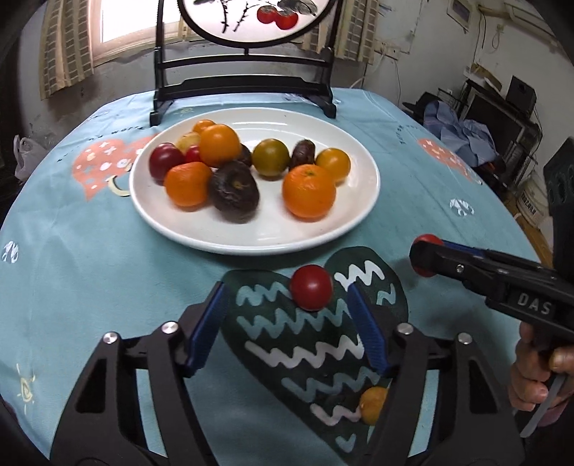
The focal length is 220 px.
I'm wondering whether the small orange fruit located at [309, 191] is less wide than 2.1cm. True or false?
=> False.
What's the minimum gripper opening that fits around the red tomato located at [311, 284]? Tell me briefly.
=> The red tomato located at [311, 284]: about 2.7cm.
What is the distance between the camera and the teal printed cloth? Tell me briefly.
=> About 10.9cm from the camera.
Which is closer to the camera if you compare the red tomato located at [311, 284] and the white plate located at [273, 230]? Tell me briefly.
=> Looks like the red tomato.
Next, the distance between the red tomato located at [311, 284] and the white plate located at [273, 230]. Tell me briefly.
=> approx 6.0cm
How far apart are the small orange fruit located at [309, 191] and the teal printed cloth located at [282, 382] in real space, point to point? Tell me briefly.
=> Roughly 13.6cm in a straight line.
